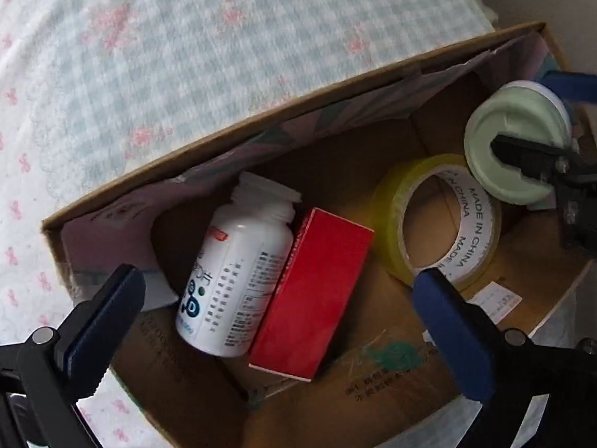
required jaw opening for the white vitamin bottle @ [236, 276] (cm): 4.7
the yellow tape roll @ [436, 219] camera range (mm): 227
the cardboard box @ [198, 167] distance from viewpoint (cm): 12.5
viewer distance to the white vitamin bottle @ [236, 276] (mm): 162
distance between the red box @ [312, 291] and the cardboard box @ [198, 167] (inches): 3.9
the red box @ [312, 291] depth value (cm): 17.3
